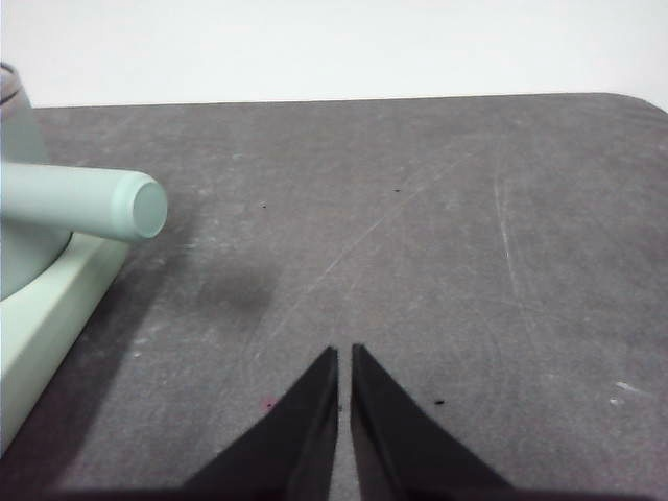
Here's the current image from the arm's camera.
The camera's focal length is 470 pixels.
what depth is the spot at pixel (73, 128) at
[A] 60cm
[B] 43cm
A
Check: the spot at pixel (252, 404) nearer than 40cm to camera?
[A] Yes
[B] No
A
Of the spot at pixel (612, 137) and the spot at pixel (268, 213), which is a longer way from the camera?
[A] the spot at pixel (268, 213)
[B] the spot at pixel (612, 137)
B
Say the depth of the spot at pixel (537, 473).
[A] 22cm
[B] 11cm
A
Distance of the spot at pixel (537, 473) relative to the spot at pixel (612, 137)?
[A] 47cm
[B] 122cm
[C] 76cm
A
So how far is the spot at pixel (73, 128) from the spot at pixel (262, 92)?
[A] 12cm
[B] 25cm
B
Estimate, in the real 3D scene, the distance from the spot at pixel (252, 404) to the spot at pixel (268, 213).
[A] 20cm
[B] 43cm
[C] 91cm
A
